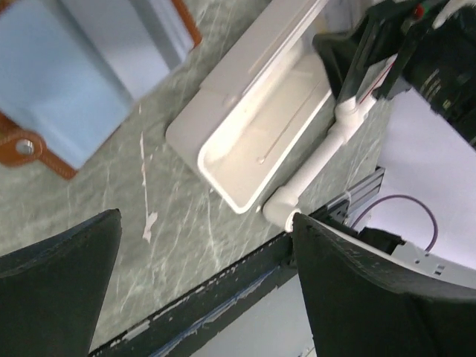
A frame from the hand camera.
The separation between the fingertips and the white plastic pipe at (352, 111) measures 41 centimetres.
